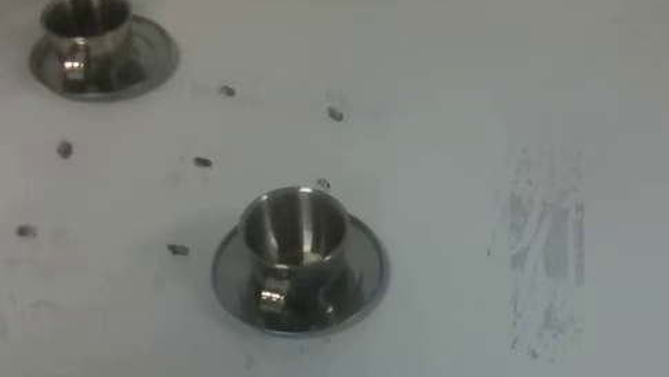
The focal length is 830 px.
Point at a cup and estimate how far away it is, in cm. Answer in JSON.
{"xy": [86, 25], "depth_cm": 57.2}
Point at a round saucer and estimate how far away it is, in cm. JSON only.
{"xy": [356, 292], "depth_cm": 45.0}
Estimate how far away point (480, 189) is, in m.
0.519
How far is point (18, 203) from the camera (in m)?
0.498
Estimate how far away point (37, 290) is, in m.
0.456
